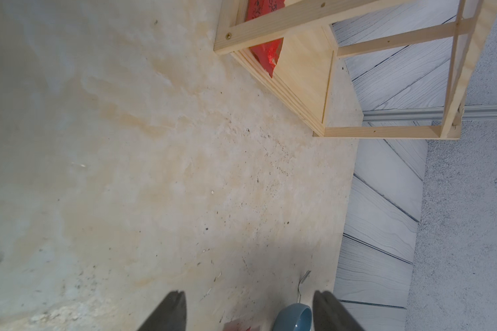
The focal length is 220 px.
[request] For the blue bowl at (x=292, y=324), what's the left/right correction for the gripper?
A. 0.088 m to the right
B. 0.088 m to the left
[reply] A
[request] How far ahead of the fingertips is the blue bowl, measured along the gripper's pointing direction?
A. 0.114 m
B. 0.180 m
C. 0.072 m
[reply] B
